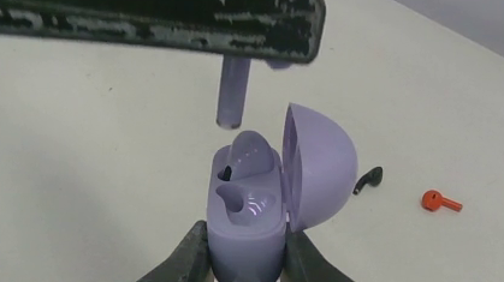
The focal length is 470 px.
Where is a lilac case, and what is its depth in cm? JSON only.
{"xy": [303, 189], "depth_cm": 11.0}
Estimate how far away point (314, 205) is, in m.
0.111
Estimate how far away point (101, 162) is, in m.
0.387
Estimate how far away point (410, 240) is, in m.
0.354
